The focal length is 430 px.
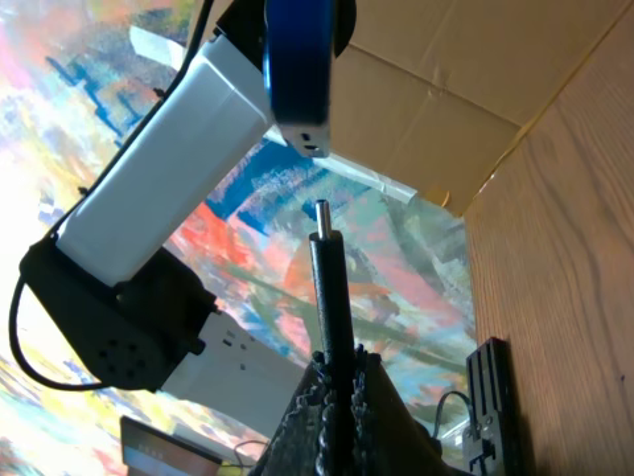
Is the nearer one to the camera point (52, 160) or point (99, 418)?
point (52, 160)

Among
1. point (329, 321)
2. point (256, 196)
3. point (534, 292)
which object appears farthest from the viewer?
point (256, 196)

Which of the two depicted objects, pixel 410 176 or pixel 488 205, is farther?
pixel 410 176

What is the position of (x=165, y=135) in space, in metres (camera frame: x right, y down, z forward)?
(-0.087, -0.059, 0.248)

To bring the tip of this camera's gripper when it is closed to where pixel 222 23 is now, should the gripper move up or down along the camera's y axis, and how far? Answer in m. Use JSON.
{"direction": "up", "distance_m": 0.146}

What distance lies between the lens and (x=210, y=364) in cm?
33.0

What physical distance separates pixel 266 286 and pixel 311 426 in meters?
1.09

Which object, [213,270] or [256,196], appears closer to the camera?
[256,196]

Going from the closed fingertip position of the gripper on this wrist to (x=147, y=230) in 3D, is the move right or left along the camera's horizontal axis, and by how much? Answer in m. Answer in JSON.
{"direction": "left", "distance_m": 0.112}

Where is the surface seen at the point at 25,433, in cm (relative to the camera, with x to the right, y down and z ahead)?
(-143.2, 95.9, 214.3)

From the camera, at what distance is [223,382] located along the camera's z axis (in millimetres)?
331

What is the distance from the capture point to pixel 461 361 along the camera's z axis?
1.16 meters

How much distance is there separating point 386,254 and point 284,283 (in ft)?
0.95

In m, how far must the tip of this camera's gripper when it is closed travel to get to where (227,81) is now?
0.19

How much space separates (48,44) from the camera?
0.82 m

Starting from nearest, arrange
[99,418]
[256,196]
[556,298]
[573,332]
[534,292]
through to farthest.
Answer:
[573,332]
[556,298]
[534,292]
[256,196]
[99,418]

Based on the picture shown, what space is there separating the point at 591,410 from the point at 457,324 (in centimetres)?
70.8

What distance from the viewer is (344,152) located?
83.6 centimetres

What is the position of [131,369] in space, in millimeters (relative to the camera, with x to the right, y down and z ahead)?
(-129, 92, 303)

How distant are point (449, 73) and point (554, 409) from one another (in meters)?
0.52

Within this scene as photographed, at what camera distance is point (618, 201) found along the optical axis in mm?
448

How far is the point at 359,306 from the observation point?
1108mm

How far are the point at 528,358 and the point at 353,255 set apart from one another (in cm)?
55.2

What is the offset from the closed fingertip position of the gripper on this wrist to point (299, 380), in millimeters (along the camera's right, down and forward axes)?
(-18, 85, 267)

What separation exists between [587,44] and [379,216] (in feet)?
1.55

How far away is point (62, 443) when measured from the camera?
2132 mm

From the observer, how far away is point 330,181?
899 millimetres
